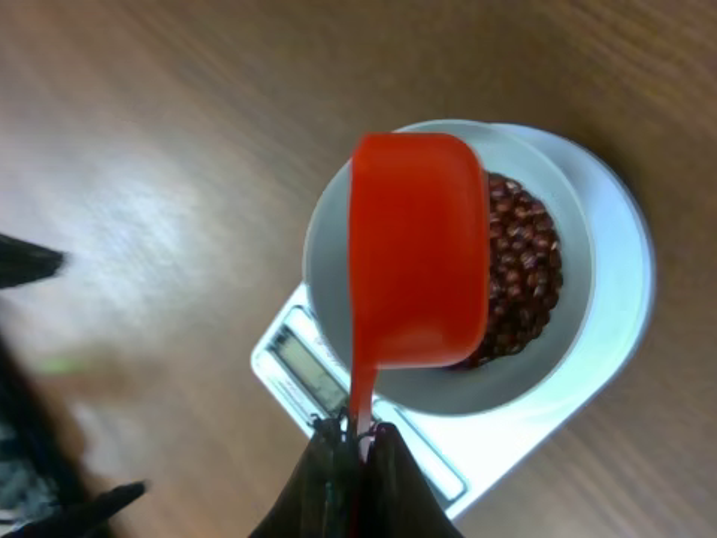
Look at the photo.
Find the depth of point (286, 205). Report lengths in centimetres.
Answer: 32.7 cm
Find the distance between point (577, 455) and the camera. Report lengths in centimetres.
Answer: 25.1 cm
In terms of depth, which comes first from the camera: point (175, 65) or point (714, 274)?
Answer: Point (714, 274)
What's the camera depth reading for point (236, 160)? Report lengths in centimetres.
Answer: 34.4 cm
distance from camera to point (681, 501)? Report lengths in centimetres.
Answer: 23.1 cm
